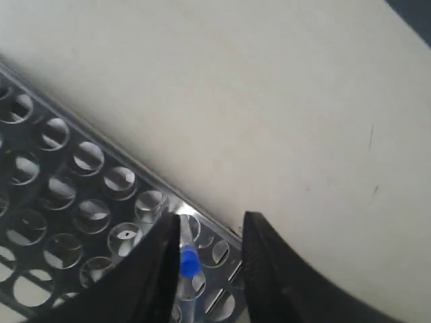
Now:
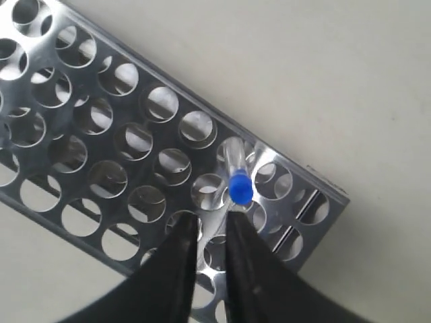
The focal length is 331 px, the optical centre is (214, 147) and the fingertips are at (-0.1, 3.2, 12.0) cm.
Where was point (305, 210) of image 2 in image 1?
[237, 272]
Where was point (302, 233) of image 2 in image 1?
[234, 294]
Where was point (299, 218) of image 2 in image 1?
[231, 280]
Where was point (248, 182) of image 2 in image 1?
[196, 257]
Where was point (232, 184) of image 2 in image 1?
[183, 259]
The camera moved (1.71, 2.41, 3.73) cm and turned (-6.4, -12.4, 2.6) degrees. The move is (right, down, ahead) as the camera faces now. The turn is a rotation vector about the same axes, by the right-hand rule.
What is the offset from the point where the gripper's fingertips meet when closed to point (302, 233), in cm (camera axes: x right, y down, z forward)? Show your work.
Match in image 1: (234, 294)
Lens distortion: small
Without the rotation = (234, 294) rotated by (6.4, 12.4, -2.6) degrees = (312, 254)
Shift in y = 254 - 233 = 21 px
Pixels from centre = 254 - 147 = 107 px
Depth = (focal length × move down - pixels from centre × move ahead) / shift = (331 × 2.41 - 107 × 3.73) / 21 = (797.71 - 399.11) / 21 = 398.6 / 21 = 19.0 cm
Right of the camera = (x - centre x) × depth / focal length = (302 - 214) × 19.0 / 331 = 5.1 cm
Down from the camera = (y - centre y) × depth / focal length = (233 - 147) × 19.0 / 331 = 4.9 cm
Offset = (right, down, depth) - fingertips = (5.1, 4.9, 19.0) - (-0.1, 3.2, 12.0) = (5.2, 1.7, 7.0) cm
Between the fingers? no
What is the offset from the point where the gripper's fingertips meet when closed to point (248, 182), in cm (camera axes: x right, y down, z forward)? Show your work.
Match in image 1: (196, 257)
Lens distortion: small
Without the rotation = (196, 257) rotated by (6.4, 12.4, -2.6) degrees = (272, 217)
Shift in y = 217 - 182 = 35 px
Pixels from centre = 217 - 147 = 70 px
Depth = (focal length × move down - pixels from centre × move ahead) / shift = (331 × 2.41 - 70 × 3.73) / 35 = (797.71 - 261.1) / 35 = 536.61 / 35 = 15.3 cm
Right of the camera = (x - centre x) × depth / focal length = (248 - 214) × 15.3 / 331 = 1.6 cm
Down from the camera = (y - centre y) × depth / focal length = (182 - 147) × 15.3 / 331 = 1.6 cm
Offset = (right, down, depth) - fingertips = (1.6, 1.6, 15.3) - (-0.1, 3.2, 12.0) = (1.7, -1.6, 3.3) cm
Between the fingers? no
